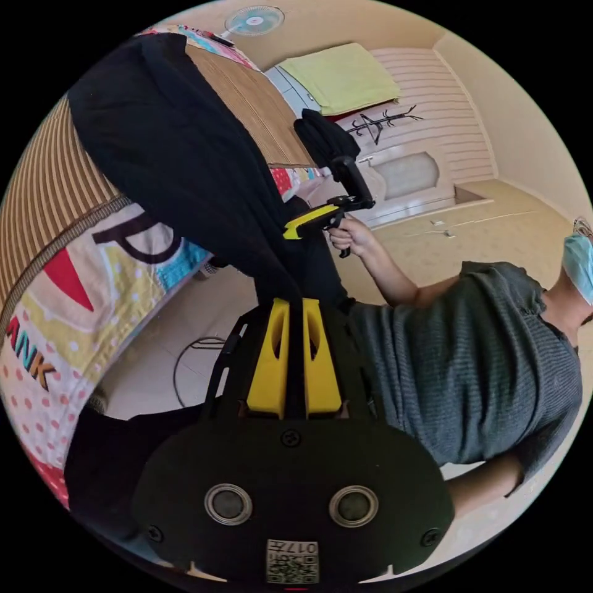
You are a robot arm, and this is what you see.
| lens-to-spot at (x=433, y=180) distance (feet) | 5.4 |
| the spot at (x=390, y=211) z-depth (feet) | 7.5 |
| the spot at (x=414, y=193) range from camera (feet) | 6.3 |
| measured depth of the spot at (x=386, y=161) (feet) | 5.6 |
| range to the spot at (x=419, y=173) (feet) | 5.5 |
| the spot at (x=414, y=166) depth (from camera) (feet) | 5.3 |
| the spot at (x=397, y=185) z distance from camera (feet) | 6.3 |
